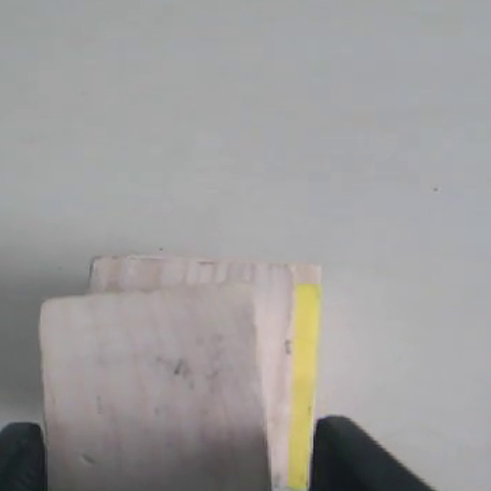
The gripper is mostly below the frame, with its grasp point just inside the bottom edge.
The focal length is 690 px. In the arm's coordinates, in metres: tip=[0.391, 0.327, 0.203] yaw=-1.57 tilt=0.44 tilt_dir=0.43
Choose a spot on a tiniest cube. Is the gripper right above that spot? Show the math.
Tiniest cube: pixel (153, 404)
Spot straight below the gripper: (180, 472)
Offset right in the picture ≈ -0.005 m
Offset up in the picture ≈ 0.012 m
Picture right, in the arm's axes = (cos(yaw), sin(yaw)) = (cos(-1.57), sin(-1.57)) = (0.001, -1.000)
Picture up, in the arm's axes = (-sin(yaw), cos(yaw)) = (1.000, 0.001)
Move = offset right × picture right + offset up × picture up = -0.005 × (0.001, -1.000) + 0.012 × (1.000, 0.001) = (0.012, 0.005) m
New position = tip + move = (0.391, 0.327) + (0.012, 0.005) = (0.403, 0.332) m
Distance to move = √(0.012² + 0.005²) = 0.013 m
Lined up (within 0.02 m)? 0.013 < 0.02, so yes
